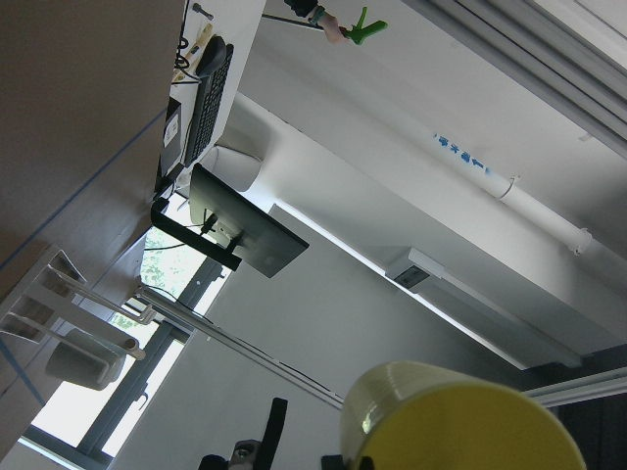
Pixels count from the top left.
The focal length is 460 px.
If you measured from the camera, would the point at <457, 160> or the point at <222, 31> be closer?

Between the point at <457, 160> and the point at <222, 31>, the lens is nearest to the point at <222, 31>.

Estimate depth: the point at <478, 208>.

The distance between the lens and the point at <478, 208> is 2.58 m.

Report the depth value at the point at <436, 455>.

The distance between the lens and the point at <436, 455> is 0.26 m.

Tell me the distance from the viewpoint to the point at <272, 164>.

In this image, the depth of the point at <272, 164> is roughly 2.67 m.

